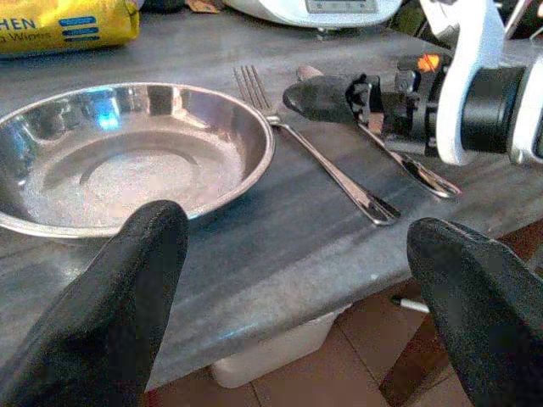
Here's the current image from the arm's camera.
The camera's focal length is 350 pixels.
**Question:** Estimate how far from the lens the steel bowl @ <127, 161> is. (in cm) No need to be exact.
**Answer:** 22 centimetres

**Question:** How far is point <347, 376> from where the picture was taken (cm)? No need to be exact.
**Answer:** 82 centimetres

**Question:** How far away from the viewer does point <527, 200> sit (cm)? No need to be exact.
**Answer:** 22 centimetres

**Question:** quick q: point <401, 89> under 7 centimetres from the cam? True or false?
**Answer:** false

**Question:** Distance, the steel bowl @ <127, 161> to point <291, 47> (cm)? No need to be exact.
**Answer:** 31 centimetres

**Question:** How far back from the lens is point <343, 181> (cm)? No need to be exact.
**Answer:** 22 centimetres

